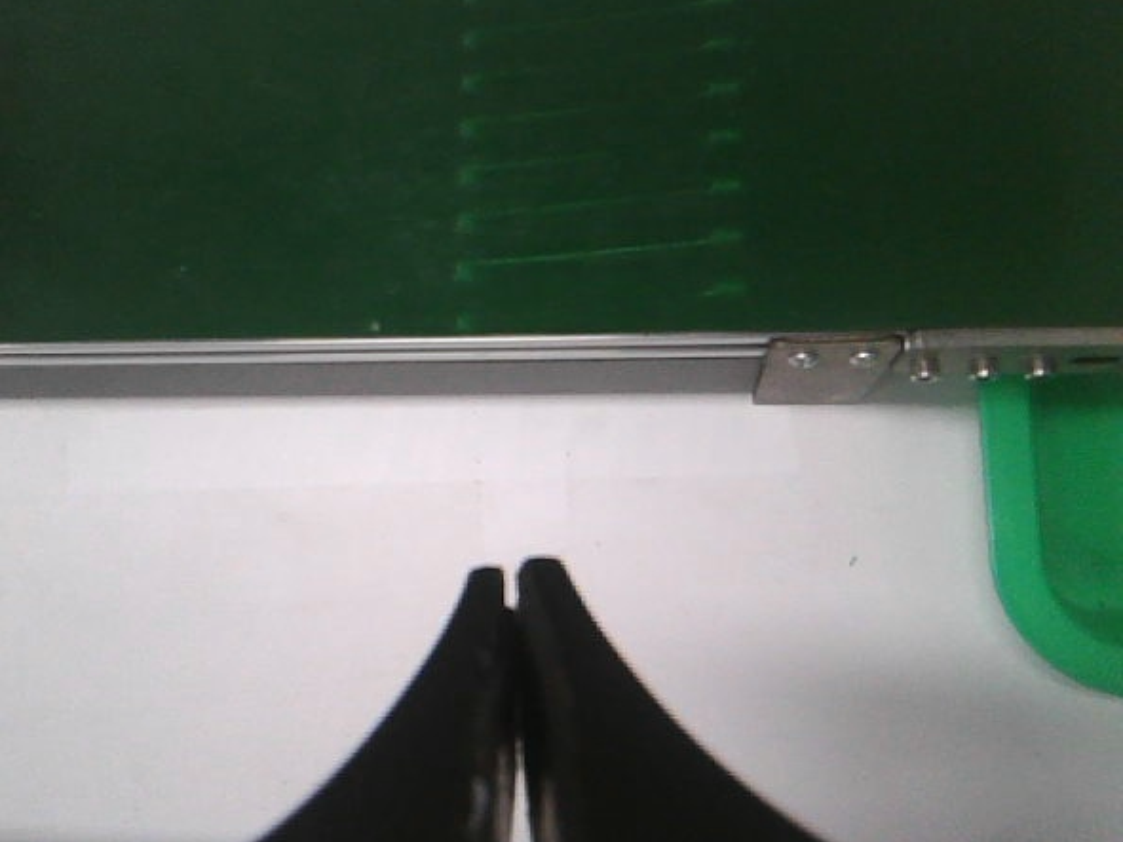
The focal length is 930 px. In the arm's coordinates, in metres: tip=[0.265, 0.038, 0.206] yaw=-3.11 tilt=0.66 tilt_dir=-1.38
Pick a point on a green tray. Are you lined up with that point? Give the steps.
Green tray: at (1053, 432)
Where the gripper would land, going straight down: (594, 649)
Gap right in the picture ≈ 0.143 m
Gap up in the picture ≈ 0.064 m
Picture right, in the arm's axes = (cos(yaw), sin(yaw)) = (cos(-3.11), sin(-3.11)) = (-1.000, -0.032)
Picture up, in the arm's axes = (-sin(yaw), cos(yaw)) = (0.032, -1.000)
Move = gap right × picture right + gap up × picture up = 0.143 × (-1.000, -0.032) + 0.064 × (0.032, -1.000) = (-0.141, -0.069) m
Goal = tip + move = (0.265, 0.038) + (-0.141, -0.069) = (0.124, -0.031) m
Length of the move = √((-0.141)² + (-0.069)²) = 0.157 m
Lined up (within 0.02 m)? 0.157 ≥ 0.02, so no
